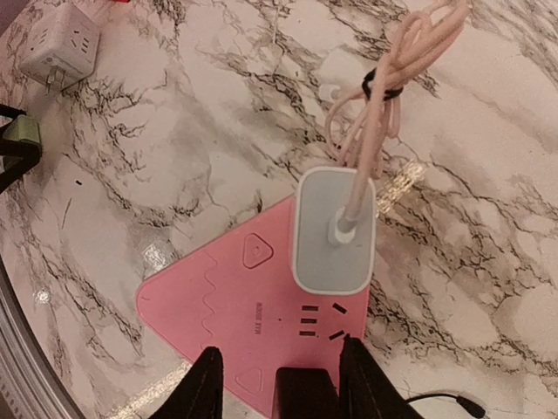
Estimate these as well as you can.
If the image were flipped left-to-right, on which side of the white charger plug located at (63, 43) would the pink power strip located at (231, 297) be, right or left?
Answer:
left
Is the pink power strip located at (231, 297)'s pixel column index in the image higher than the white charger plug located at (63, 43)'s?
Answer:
yes
